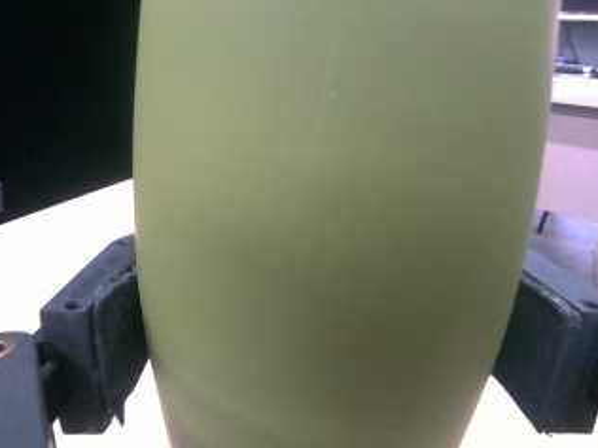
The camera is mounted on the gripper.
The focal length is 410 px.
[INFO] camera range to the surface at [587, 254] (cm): 193.2
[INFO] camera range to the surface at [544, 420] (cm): 7.6
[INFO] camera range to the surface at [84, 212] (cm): 54.7
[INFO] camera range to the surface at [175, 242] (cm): 6.0
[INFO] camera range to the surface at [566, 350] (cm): 7.1
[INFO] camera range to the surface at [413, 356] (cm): 6.1
